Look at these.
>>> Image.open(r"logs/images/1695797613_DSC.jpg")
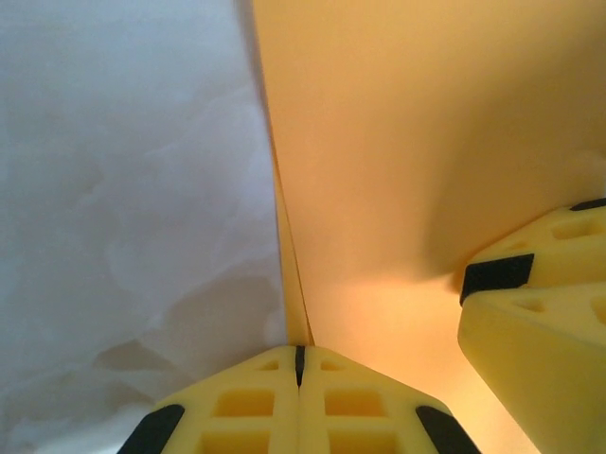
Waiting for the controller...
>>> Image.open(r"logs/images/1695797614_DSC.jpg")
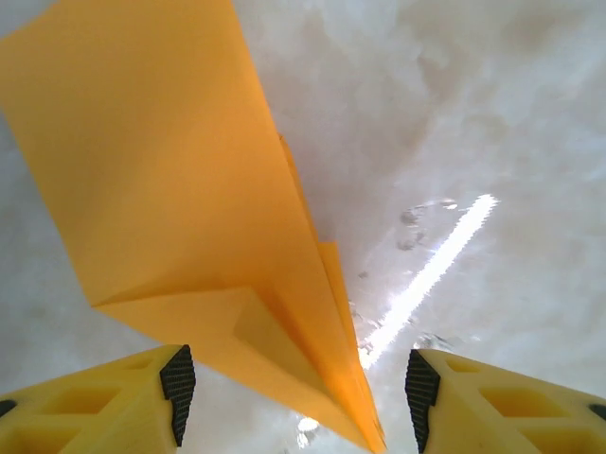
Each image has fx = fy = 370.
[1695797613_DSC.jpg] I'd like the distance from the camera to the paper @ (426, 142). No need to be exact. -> Approximately 0.09 meters.
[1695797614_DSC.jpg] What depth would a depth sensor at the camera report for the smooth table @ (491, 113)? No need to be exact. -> Approximately 0.15 meters.
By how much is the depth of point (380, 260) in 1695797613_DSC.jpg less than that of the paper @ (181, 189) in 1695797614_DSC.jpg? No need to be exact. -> 0.04 meters.
